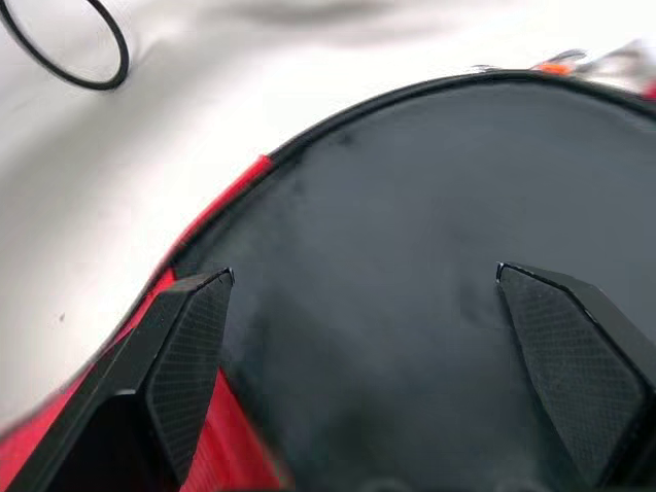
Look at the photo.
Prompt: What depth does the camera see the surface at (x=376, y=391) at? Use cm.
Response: It's about 9.9 cm away.

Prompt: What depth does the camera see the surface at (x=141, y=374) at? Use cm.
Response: It's about 5.9 cm away.

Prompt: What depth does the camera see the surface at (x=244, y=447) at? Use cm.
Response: It's about 9.3 cm away.

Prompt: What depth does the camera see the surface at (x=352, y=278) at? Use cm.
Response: It's about 11.7 cm away.

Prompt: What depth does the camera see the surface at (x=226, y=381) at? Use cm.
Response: It's about 10.5 cm away.

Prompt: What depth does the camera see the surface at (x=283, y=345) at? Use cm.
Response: It's about 10.9 cm away.

